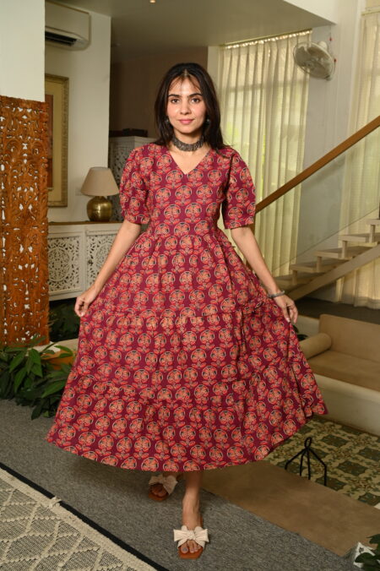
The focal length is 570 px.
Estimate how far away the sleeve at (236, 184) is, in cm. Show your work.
Endpoints: (231, 149), (231, 230)
Actual span ≈ 28.2 cm
Span in the image = 230 - 149 = 81 px
Depth = focal length × actual span / span in the image = 570 × 28.2 / 81 = 198.4 cm
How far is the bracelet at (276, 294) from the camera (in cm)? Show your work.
Endpoints: (268, 296), (285, 293)
Actual span ≈ 5.9 cm
Span in the image = √((285 - 268)² + (296 - 293)²) = 17 px
Depth = focal length × actual span / span in the image = 570 × 5.9 / 17 = 197.8 cm
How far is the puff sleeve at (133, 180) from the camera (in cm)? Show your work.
Endpoints: (143, 145), (140, 226)
Actual span ≈ 27.8 cm
Span in the image = √((143 - 140)² + (226 - 145)²) = 81 px
Depth = focal length × actual span / span in the image = 570 × 27.8 / 81 = 195.6 cm
